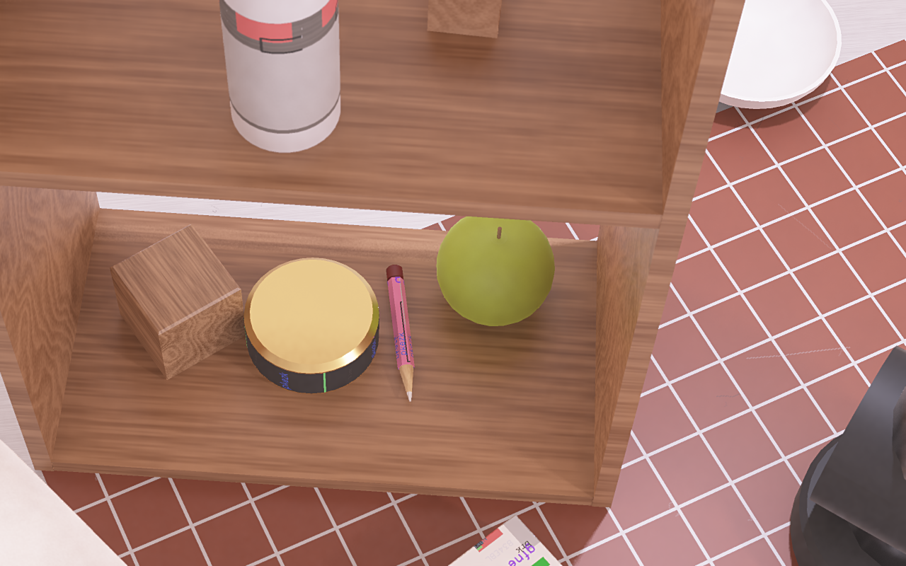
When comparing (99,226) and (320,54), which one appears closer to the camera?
(320,54)

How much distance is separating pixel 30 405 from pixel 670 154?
0.43 meters

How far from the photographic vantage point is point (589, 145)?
872 millimetres

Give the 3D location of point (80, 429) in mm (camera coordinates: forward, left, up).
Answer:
(1125, 232, -91)

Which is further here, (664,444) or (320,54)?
(664,444)

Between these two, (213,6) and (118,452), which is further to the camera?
(118,452)

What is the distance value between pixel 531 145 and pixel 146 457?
1.238 ft

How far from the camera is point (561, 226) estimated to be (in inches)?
48.62

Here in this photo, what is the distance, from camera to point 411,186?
85.5 centimetres

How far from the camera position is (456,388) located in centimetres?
115.1

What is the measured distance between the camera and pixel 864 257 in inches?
48.45

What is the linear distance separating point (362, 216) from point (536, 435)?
0.21m

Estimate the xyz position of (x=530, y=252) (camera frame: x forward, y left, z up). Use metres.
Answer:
(1.131, -0.048, 0.019)

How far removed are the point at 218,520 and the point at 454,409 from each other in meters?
0.16

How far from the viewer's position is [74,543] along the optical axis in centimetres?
68.5

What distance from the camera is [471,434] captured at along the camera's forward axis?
1135mm

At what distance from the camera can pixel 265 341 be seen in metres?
1.12
